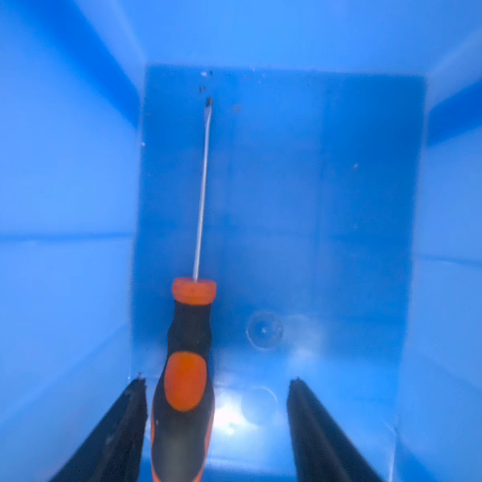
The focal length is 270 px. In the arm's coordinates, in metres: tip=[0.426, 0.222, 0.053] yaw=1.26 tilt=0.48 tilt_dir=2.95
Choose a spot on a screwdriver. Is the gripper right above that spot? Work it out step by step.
Screwdriver: at (186, 376)
Spot straight below the gripper: (227, 353)
Gap right in the picture: about -0.016 m
Gap up in the picture: about -0.001 m
Picture right, in the arm's axes = (cos(yaw), sin(yaw)) = (cos(1.26), sin(1.26)) = (0.306, 0.952)
Picture up, in the arm's axes = (-sin(yaw), cos(yaw)) = (-0.952, 0.306)
Move = gap right * picture right + gap up * picture up = -0.016 * (0.306, 0.952) + (-0.001) * (-0.952, 0.306) = (-0.004, -0.016) m
New position = tip + move = (0.426, 0.222) + (-0.004, -0.016) = (0.422, 0.206) m
Distance to move = sqrt((-0.004)^2 + (-0.016)^2) = 0.016 m
Lined up (within 0.02 m)? 0.016 < 0.02, so yes
